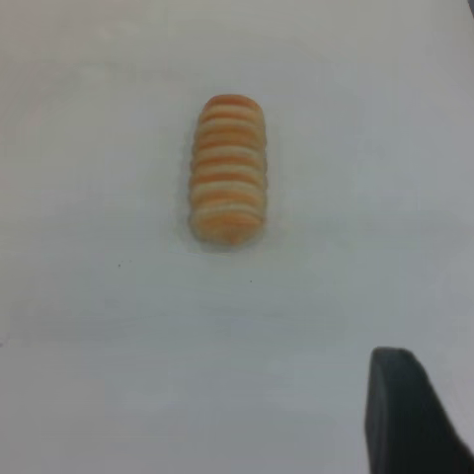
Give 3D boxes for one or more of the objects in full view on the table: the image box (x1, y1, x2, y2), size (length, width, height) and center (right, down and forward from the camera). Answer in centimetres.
brown bread roll: [190, 95, 267, 246]; [13.5, 5.9, 4.1]; [-0.8, -5.4, 49.9] cm

